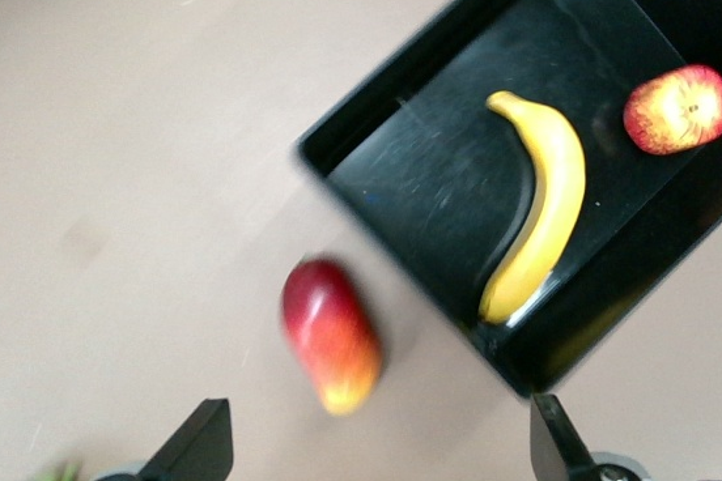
Relative to the gripper's current aim, how far over and up or down is the apple seen at (678, 111)?
=> The planar move that aligns the end effector with the apple seen at (678, 111) is 20.8 centimetres right and 12.2 centimetres up.
Along the approach direction, how far must the gripper still advance to reach the banana seen at (547, 132)?
=> The axial distance from the jaws to the banana seen at (547, 132) is 24.8 centimetres.
Gripper needs to go left or right to reach the banana seen at (547, 132)?
=> For alignment with the banana seen at (547, 132), the direction of travel is right.
